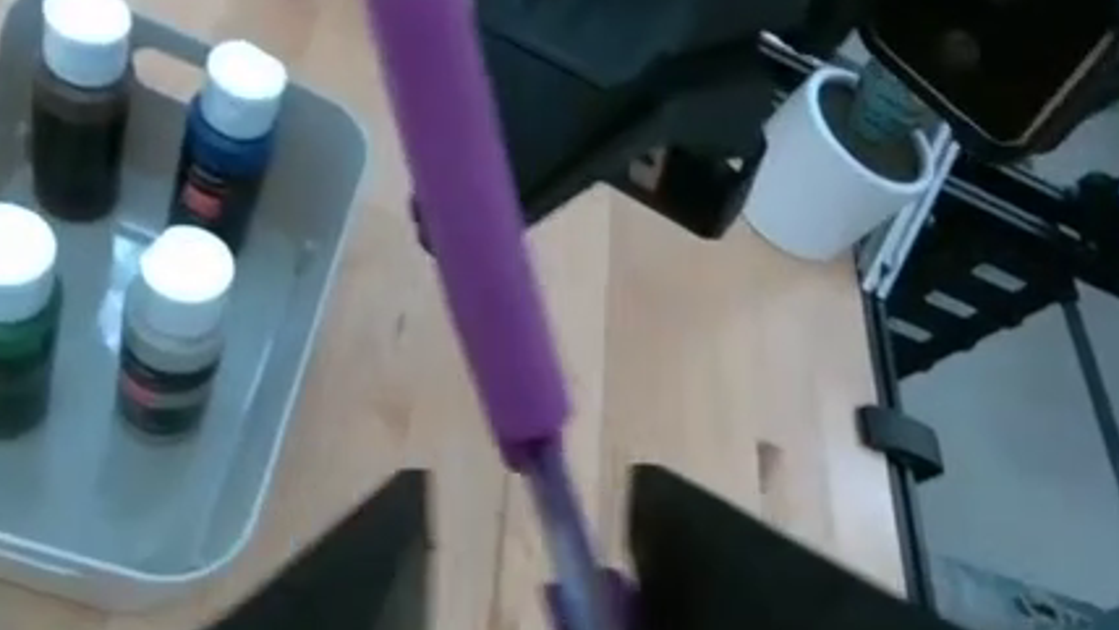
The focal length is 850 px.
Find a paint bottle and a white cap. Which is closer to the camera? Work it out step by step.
Paint bottle: pixel (3, 294), depth: about 22.9 cm
White cap: pixel (84, 11), depth: about 27.5 cm
Comparison: 22.9 < 27.5
Closer to the camera: paint bottle
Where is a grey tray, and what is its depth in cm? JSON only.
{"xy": [90, 511], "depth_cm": 29.9}
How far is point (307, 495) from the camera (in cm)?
33.5
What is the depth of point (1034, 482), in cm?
163.3
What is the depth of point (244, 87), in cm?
28.9
